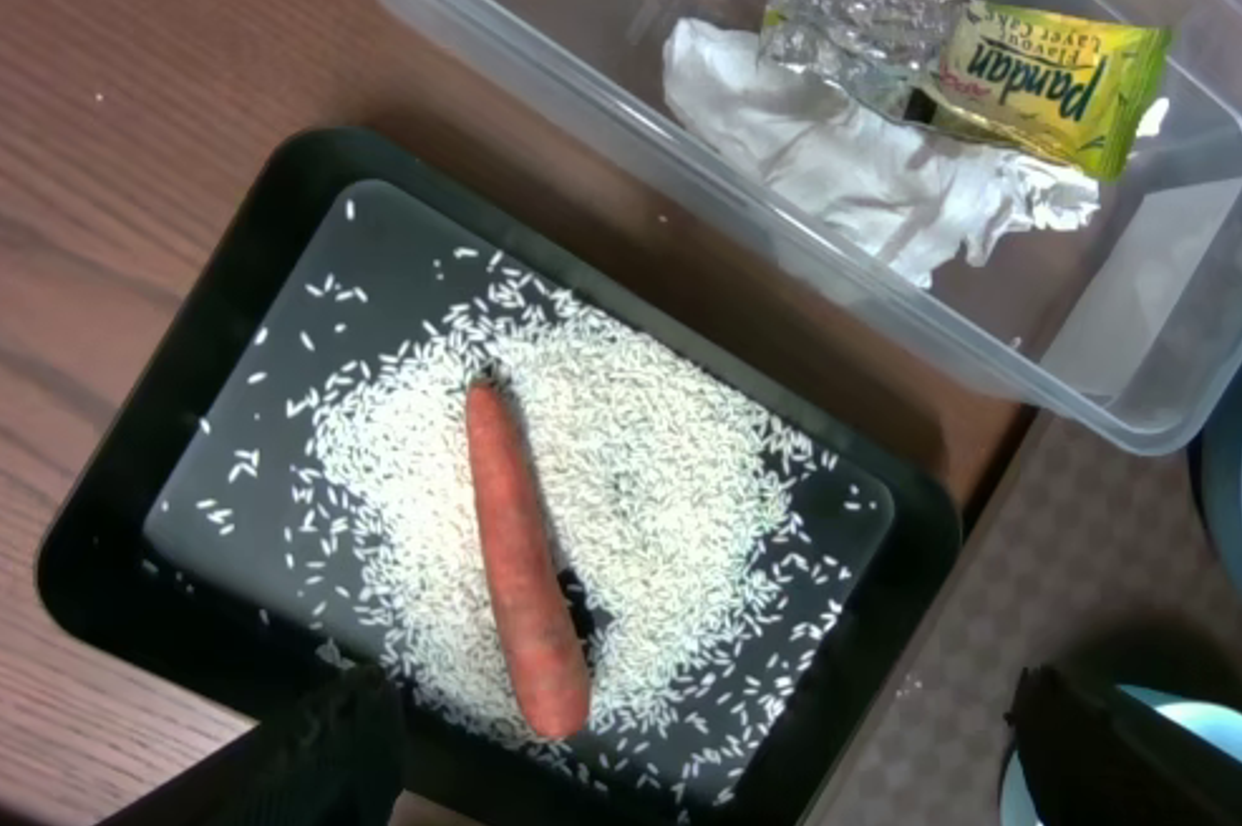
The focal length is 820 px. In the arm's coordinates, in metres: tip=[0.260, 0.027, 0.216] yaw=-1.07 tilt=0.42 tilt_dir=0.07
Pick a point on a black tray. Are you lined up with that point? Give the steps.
Black tray: pixel (157, 590)
Where the gripper would land: (593, 464)
Gap right in the image ≈ -0.156 m
Gap up in the image ≈ -0.044 m
Image right, in the arm's axes = (cos(yaw), sin(yaw)) = (cos(-1.07), sin(-1.07)) = (0.480, -0.877)
Image up, in the arm's axes = (-sin(yaw), cos(yaw)) = (0.877, 0.480)
Move = gap right × image right + gap up × image up = -0.156 × (0.480, -0.877) + (-0.044) × (0.877, 0.480) = (-0.113, 0.116) m
New position = tip + move = (0.260, 0.027) + (-0.113, 0.116) = (0.147, 0.143) m
Length of the move = √((-0.113)² + 0.116²) = 0.162 m
Lined up (within 0.02 m)? 0.162 ≥ 0.02, so no
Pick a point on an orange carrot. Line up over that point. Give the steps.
Orange carrot: pixel (542, 656)
Where the gripper would land: (593, 464)
Gap right in the image ≈ -0.019 m
Gap up in the image ≈ -0.066 m
Image right, in the arm's axes = (cos(yaw), sin(yaw)) = (cos(-1.07), sin(-1.07)) = (0.480, -0.877)
Image up, in the arm's axes = (-sin(yaw), cos(yaw)) = (0.877, 0.480)
Move = gap right × image right + gap up × image up = -0.019 × (0.480, -0.877) + (-0.066) × (0.877, 0.480) = (-0.067, -0.015) m
New position = tip + move = (0.260, 0.027) + (-0.067, -0.015) = (0.193, 0.012) m
Length of the move = √((-0.067)² + (-0.015)²) = 0.069 m
Lined up before moving (within 0.02 m)? 0.069 ≥ 0.02, so no
